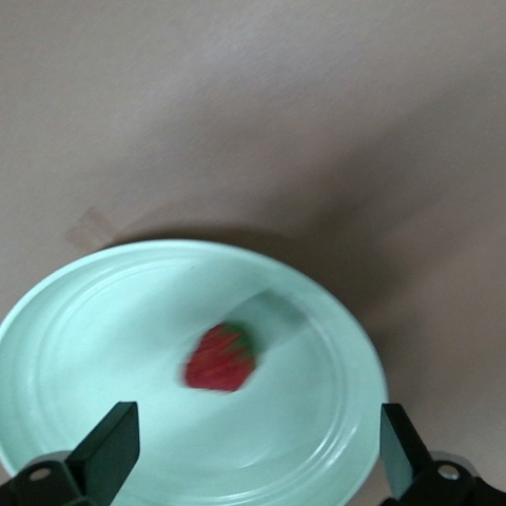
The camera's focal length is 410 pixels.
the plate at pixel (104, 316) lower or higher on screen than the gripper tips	Higher.
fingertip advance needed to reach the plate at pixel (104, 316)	0.040m.
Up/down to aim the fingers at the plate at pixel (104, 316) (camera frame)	Up.
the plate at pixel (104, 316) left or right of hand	Left.
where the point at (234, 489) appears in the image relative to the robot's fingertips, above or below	Below.
